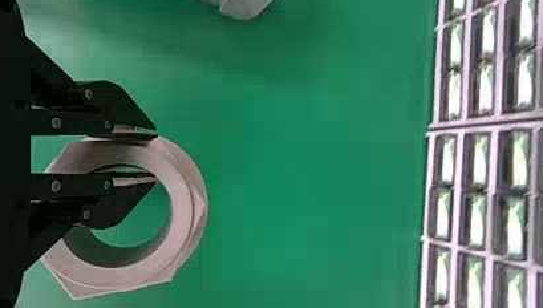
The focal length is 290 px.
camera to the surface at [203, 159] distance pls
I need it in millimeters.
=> 291mm
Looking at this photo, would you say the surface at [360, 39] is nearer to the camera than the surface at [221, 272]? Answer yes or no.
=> no
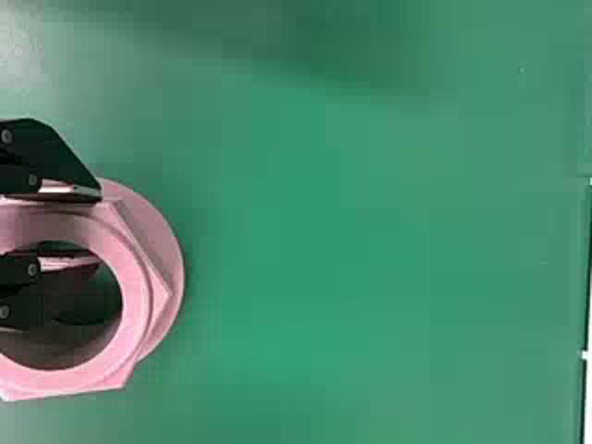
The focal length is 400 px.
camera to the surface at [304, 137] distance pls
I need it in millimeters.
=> 263mm
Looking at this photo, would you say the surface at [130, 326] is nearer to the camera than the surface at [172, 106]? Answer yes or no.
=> yes
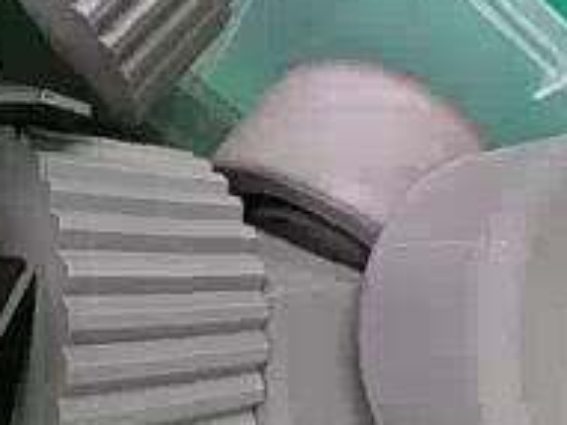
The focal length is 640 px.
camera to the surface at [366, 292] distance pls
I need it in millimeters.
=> 155mm
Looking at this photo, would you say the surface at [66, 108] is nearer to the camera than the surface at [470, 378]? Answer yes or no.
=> no
